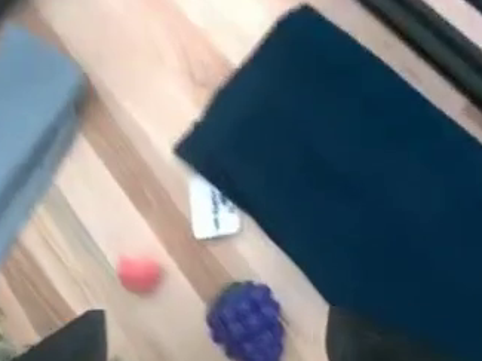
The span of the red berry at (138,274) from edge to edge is 3.5 cm.
